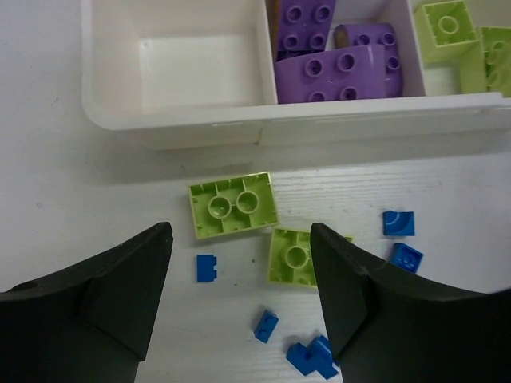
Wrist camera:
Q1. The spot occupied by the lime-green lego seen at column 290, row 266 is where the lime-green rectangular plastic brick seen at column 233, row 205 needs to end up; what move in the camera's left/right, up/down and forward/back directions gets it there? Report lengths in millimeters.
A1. right: 32 millimeters, down: 34 millimeters, back: 3 millimeters

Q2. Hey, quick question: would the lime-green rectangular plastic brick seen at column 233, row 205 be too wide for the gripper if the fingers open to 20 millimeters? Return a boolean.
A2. true

